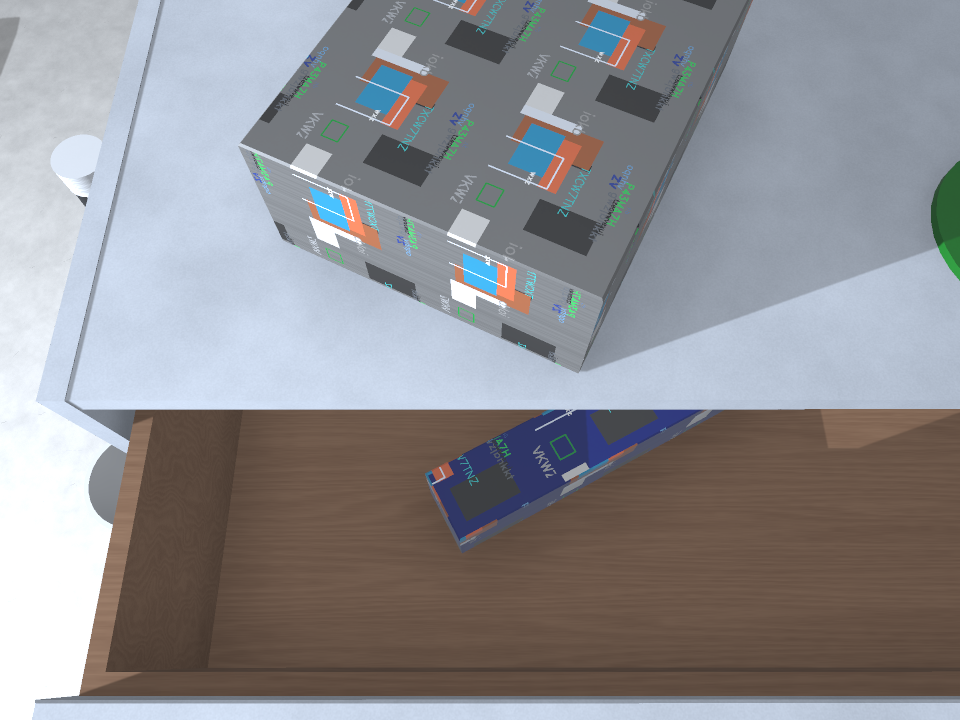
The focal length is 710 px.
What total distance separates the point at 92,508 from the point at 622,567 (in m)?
0.325

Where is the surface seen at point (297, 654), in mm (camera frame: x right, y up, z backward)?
(-92, -149, -358)

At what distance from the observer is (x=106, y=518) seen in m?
0.449

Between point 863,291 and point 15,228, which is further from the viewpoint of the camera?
point 15,228

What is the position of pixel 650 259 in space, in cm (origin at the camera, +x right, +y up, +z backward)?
(6.8, 4.0, -28.3)

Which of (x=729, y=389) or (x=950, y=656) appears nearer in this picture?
(x=729, y=389)

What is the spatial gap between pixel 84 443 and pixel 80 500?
0.126 metres

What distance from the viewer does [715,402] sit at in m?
0.262

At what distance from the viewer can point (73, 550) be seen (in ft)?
4.767

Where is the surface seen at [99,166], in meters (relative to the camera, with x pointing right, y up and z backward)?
(-0.161, 0.082, -0.300)

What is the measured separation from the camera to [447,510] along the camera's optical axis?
34.2 centimetres

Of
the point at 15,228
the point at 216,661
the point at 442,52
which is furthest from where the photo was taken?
the point at 15,228

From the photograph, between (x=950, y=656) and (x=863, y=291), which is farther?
(x=950, y=656)

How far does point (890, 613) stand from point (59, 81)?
226.5 centimetres

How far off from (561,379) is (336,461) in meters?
0.181

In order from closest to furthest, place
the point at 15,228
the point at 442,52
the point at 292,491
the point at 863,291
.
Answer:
1. the point at 442,52
2. the point at 863,291
3. the point at 292,491
4. the point at 15,228

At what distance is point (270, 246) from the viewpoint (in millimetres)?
285

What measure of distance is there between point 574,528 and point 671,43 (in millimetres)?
243

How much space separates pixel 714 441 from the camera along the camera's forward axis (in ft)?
1.317

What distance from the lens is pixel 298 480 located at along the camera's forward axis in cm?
39.3

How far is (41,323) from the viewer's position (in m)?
1.653

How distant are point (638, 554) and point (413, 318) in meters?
0.193

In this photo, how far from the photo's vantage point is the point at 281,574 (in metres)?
0.373
